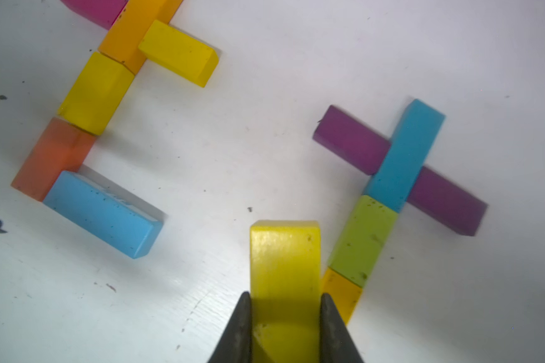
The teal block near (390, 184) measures 2.9 cm across.
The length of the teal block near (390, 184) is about 8.8 cm.
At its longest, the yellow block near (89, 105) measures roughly 6.0 cm.
